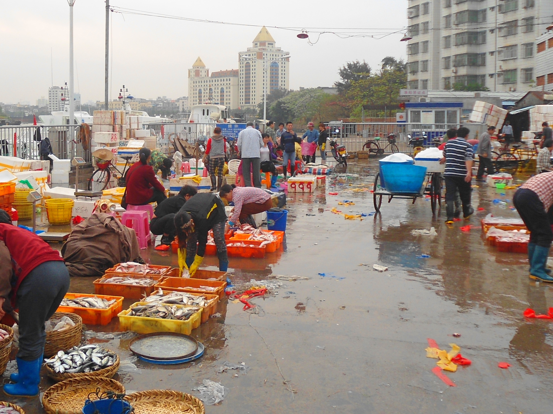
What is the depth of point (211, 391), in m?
4.88
